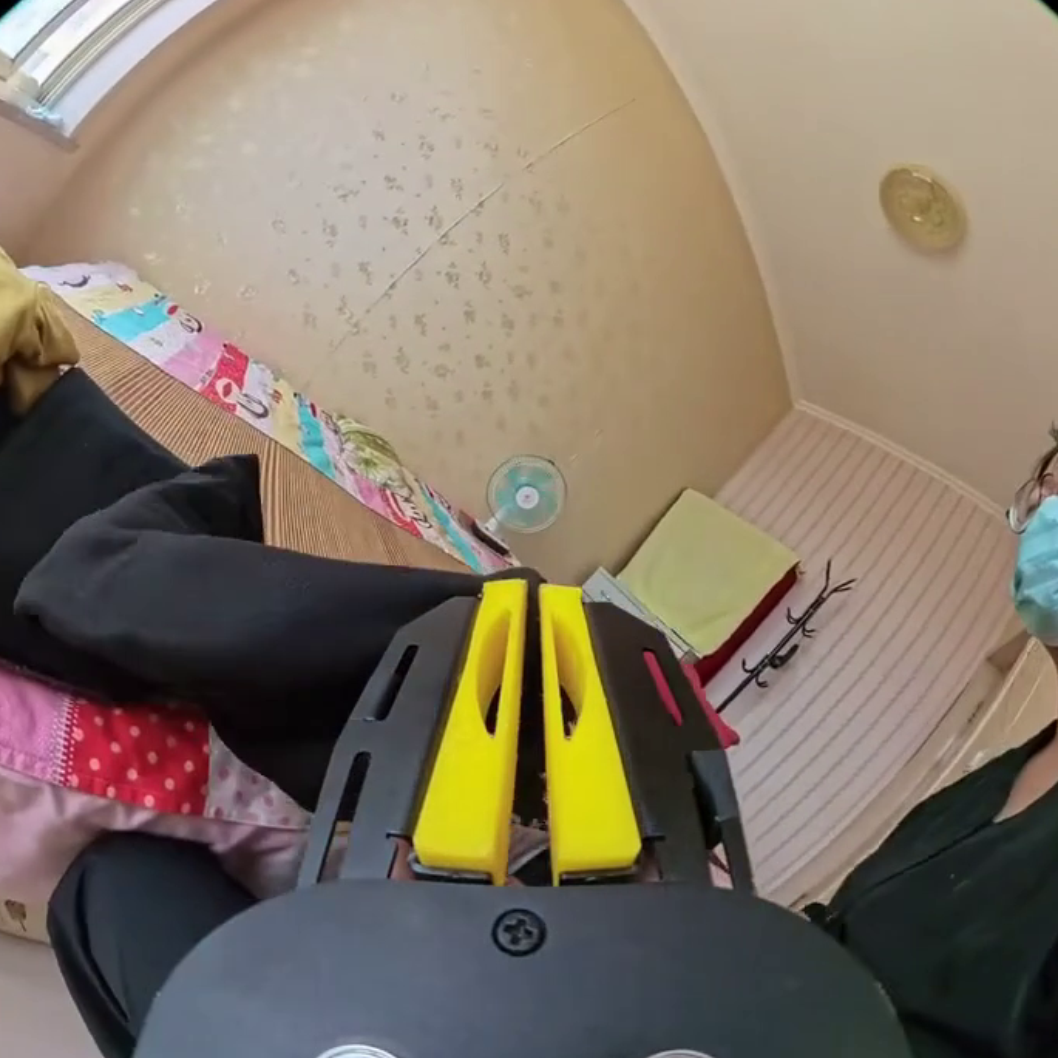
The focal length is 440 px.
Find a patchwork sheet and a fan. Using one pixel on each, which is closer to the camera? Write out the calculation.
Patchwork sheet: pixel (190, 343), depth ≈ 89.3 cm
Fan: pixel (525, 498), depth ≈ 192.3 cm
Comparison: 89.3 < 192.3
Closer to the camera: patchwork sheet
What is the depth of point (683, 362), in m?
2.280
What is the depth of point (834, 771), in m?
2.069
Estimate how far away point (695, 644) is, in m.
2.488
